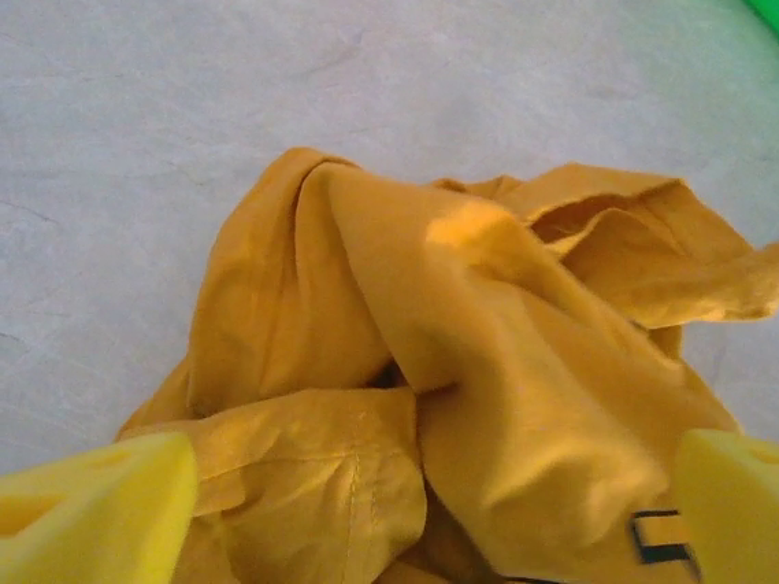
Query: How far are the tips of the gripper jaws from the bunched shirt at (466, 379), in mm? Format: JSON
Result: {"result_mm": 87}
